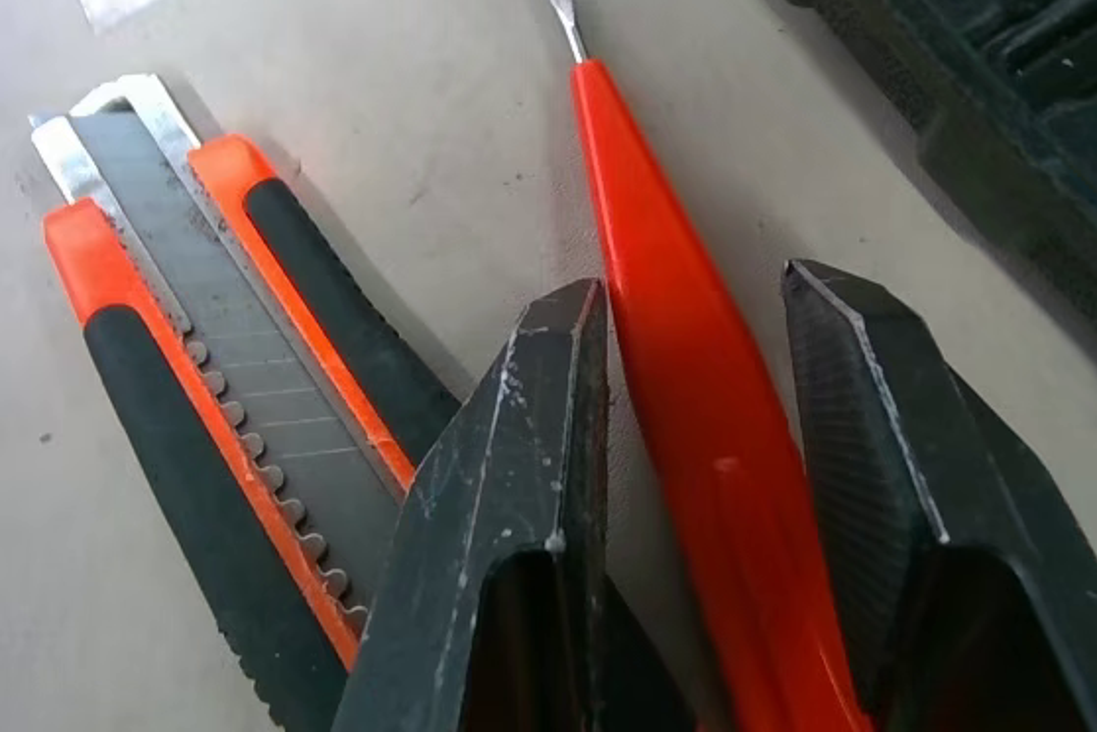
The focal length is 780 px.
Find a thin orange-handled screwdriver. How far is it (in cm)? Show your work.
Pixel: (728, 461)
Endpoints: (628, 378), (752, 337)
Size in the image = sqrt((752 - 628)**2 + (378 - 337)**2) = 131 px
Actual size ~ 1.6 cm
Depth = focal length * actual size / size in the image = 780 * 1.6 / 131 = 9.5 cm
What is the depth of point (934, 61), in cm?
8.9
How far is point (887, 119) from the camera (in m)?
0.116
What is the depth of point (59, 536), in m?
0.101
